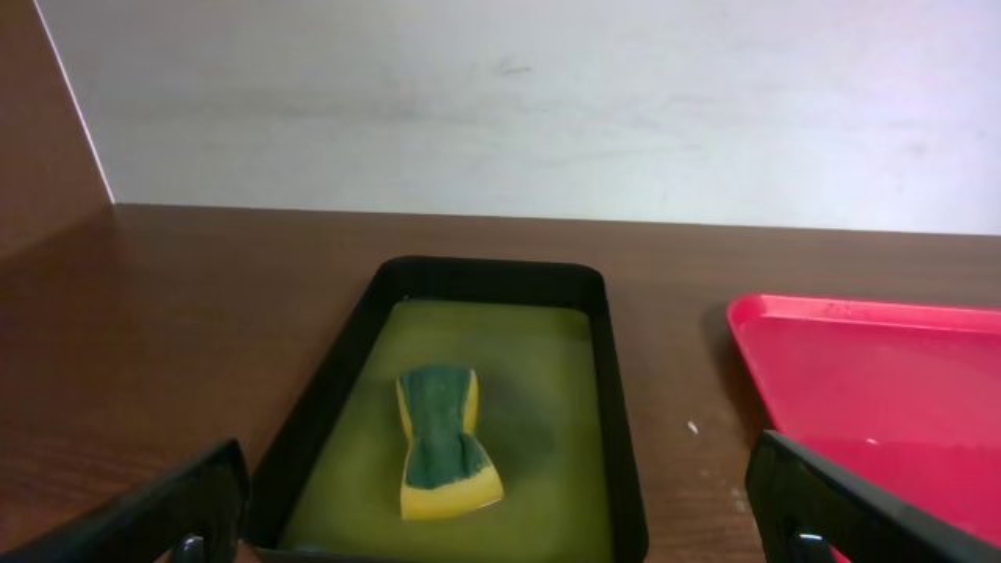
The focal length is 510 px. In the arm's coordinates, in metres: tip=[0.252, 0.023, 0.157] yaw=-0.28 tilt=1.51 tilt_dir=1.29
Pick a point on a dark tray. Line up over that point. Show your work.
Dark tray: at (543, 283)
Spot straight below the gripper: below the image
Offset right in the image: about 0.039 m
Offset up in the image: about 0.317 m
Image right, in the arm's axes = (cos(yaw), sin(yaw)) = (cos(-0.28), sin(-0.28)) = (0.961, -0.276)
Image up, in the arm's axes = (-sin(yaw), cos(yaw)) = (0.276, 0.961)
Move = offset right * image right + offset up * image up = 0.039 * (0.961, -0.276) + 0.317 * (0.276, 0.961) = (0.125, 0.294) m
Target = tip + move = (0.252, 0.023) + (0.125, 0.294) = (0.377, 0.317) m
Distance to move = sqrt(0.125^2 + 0.294^2) = 0.319 m
Lined up before the move (within 0.02 m)? 0.319 >= 0.02, so no
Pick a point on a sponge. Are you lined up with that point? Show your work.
Sponge: at (454, 485)
Spot straight below the gripper: below the image
Offset right in the image: about -0.021 m
Offset up in the image: about 0.107 m
Image right, in the arm's axes = (cos(yaw), sin(yaw)) = (cos(-0.28), sin(-0.28)) = (0.961, -0.276)
Image up, in the arm's axes = (-sin(yaw), cos(yaw)) = (0.276, 0.961)
Move = offset right * image right + offset up * image up = -0.021 * (0.961, -0.276) + 0.107 * (0.276, 0.961) = (0.009, 0.109) m
Target = tip + move = (0.252, 0.023) + (0.009, 0.109) = (0.261, 0.132) m
Distance to move = sqrt(0.009^2 + 0.109^2) = 0.109 m
Lined up (within 0.02 m)? 0.109 >= 0.02, so no
